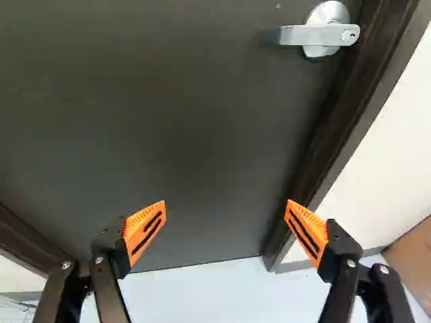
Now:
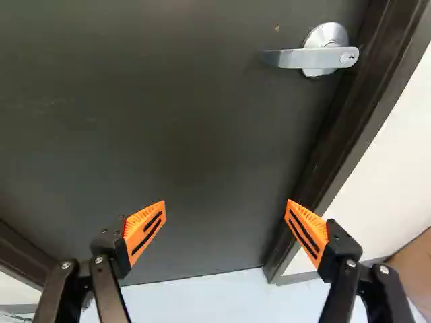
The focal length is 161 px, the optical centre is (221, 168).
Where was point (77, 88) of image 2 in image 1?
[75, 68]
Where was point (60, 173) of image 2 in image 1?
[60, 158]
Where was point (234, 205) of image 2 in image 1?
[233, 193]
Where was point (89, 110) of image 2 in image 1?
[88, 91]
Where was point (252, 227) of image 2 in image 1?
[252, 216]
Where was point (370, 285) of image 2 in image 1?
on the gripper
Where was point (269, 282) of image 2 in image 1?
[267, 271]
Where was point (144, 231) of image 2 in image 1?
on the gripper
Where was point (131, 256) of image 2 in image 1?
on the gripper
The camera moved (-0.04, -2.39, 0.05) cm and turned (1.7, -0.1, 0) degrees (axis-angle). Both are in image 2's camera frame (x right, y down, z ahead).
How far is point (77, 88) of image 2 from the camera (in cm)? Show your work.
Same point in image 1: (75, 68)
Lens distortion: too large to triangulate
Depth ≈ 27.4 cm
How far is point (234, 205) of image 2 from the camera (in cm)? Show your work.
Same point in image 1: (233, 193)
Lens distortion: small
With the camera's turn undone = (233, 193) rotated by (-1.7, 0.1, 0) degrees = (233, 198)
Disparity in y = 198 − 205 = -7 px, too small to triangulate
Depth ≈ 52.7 cm
